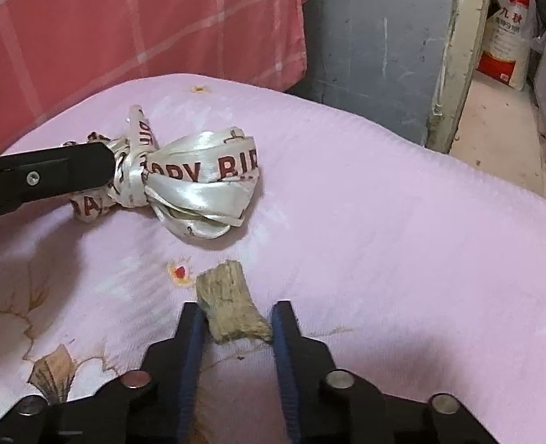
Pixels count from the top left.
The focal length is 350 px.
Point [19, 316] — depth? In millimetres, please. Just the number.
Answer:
108
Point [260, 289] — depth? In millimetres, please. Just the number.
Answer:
121
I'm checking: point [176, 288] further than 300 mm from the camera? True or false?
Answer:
False
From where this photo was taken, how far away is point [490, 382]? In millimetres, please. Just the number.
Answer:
90
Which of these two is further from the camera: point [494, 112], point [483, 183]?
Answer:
point [494, 112]
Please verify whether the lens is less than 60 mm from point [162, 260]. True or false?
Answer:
False
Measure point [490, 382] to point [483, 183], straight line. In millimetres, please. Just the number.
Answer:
96
